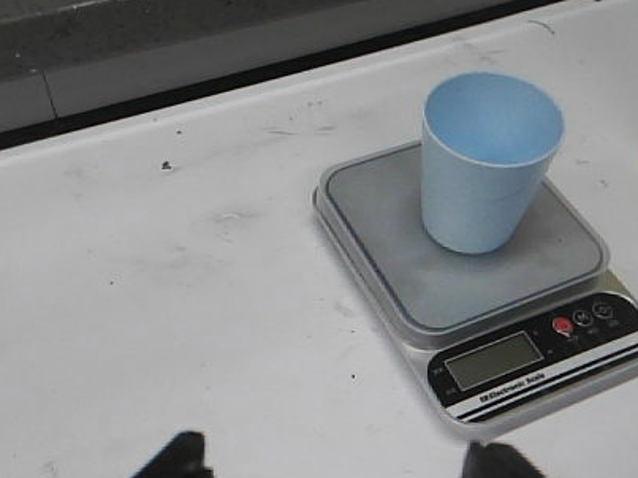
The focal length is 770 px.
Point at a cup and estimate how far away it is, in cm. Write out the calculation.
Location: (489, 125)
Endpoints: (492, 73), (492, 250)
Size in the image = 250 − 73 = 177 px
True size ≈ 9.9 cm
Distance = focal length × true size / size in the image = 770 × 9.9 / 177 = 43.1 cm
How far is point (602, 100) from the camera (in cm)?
61.9
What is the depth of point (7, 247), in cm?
49.7
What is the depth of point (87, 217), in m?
0.515
